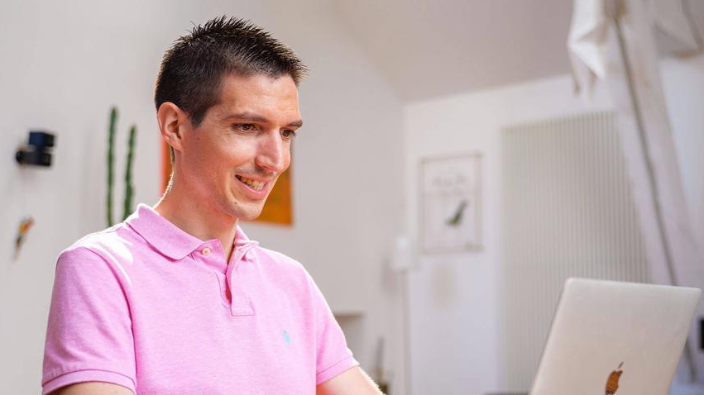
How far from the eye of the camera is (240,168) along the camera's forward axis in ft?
4.79

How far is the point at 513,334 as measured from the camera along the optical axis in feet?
25.6

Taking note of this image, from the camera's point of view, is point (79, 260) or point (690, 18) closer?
point (79, 260)

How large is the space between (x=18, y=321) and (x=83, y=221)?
2.36 ft

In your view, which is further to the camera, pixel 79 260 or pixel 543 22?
pixel 543 22

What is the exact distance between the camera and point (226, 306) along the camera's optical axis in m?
1.42

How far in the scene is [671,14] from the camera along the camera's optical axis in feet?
19.9

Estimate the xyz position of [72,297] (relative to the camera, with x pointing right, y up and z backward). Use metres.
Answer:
(-0.39, -0.14, -1.28)

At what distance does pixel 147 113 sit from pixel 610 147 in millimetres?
3687

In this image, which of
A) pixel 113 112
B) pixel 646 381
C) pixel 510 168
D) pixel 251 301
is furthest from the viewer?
pixel 510 168

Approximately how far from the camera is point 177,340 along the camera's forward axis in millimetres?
1336

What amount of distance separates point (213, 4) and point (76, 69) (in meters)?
1.50

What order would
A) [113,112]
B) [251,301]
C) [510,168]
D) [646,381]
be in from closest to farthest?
[646,381]
[251,301]
[113,112]
[510,168]

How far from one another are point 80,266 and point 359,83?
6.96m

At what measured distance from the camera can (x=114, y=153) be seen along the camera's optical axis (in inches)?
220

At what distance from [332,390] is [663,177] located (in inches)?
199

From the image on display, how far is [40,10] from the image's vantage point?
5.20 m

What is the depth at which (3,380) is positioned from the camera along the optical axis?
15.7 ft

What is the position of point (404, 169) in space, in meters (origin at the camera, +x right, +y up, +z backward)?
(0.50, 0.26, -8.69)

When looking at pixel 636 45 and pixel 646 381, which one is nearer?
pixel 646 381

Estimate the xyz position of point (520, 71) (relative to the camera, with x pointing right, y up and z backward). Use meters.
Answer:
(1.46, 1.09, -7.88)

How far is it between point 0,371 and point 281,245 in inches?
103

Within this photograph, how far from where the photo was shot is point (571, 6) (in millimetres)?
7088
